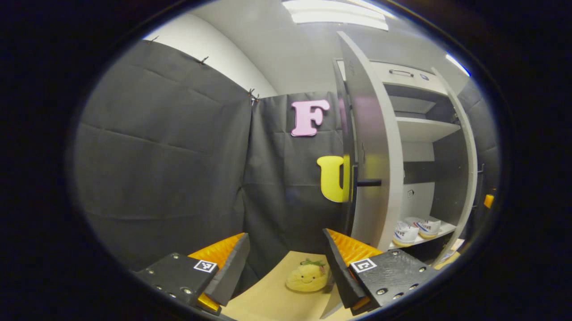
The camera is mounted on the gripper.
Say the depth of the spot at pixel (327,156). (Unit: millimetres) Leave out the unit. 1181
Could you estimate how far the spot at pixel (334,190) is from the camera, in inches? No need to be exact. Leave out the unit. 42
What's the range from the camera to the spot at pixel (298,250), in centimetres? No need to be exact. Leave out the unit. 110
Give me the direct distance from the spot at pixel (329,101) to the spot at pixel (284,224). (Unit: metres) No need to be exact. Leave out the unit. 1.45
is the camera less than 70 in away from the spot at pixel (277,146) yes
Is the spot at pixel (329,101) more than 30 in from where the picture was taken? yes
